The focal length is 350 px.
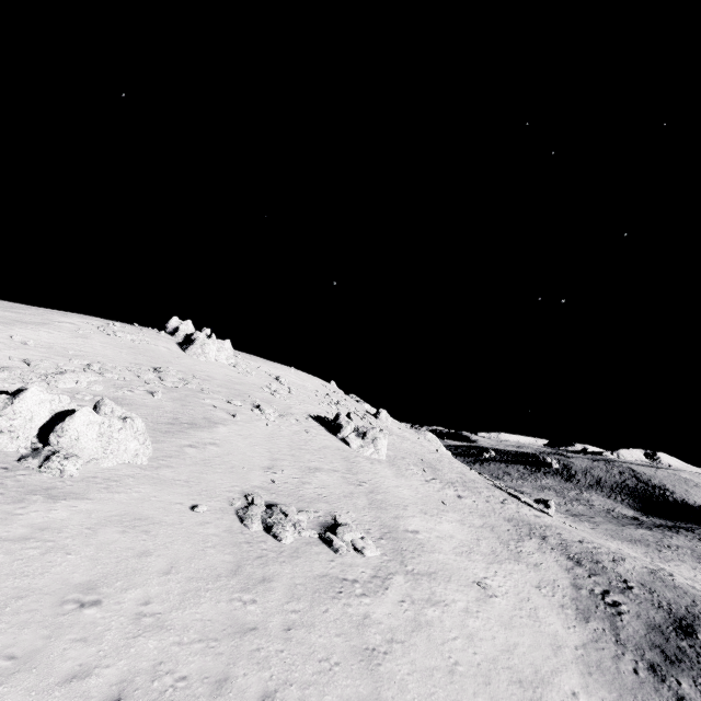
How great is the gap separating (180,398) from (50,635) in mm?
20771

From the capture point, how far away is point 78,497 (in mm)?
13062

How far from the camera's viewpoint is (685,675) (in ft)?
48.0

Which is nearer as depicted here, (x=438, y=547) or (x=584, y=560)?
(x=438, y=547)

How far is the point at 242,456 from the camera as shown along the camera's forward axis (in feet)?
73.3

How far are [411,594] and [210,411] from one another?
19.5 meters

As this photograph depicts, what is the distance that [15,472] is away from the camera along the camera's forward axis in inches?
521

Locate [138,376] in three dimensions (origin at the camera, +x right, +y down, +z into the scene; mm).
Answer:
(-17130, 2080, 28328)

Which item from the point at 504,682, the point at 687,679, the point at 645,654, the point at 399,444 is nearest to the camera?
the point at 504,682

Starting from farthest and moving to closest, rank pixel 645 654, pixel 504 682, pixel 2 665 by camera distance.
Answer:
1. pixel 645 654
2. pixel 504 682
3. pixel 2 665

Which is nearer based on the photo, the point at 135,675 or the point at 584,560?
the point at 135,675

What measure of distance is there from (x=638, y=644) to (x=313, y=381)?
54916 mm

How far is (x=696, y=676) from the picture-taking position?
1463cm

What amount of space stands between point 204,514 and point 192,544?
2.22 metres

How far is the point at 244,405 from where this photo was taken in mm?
32531

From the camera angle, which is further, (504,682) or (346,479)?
(346,479)

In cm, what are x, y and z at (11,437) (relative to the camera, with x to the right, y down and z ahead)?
(-1402, 360, 1450)

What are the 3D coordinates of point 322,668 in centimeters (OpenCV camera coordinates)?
(-78, 889, 980)

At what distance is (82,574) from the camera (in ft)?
32.9

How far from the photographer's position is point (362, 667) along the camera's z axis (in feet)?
33.8

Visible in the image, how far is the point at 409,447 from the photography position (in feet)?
161

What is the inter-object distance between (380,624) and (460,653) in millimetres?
3064

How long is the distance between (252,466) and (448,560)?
12.5 meters
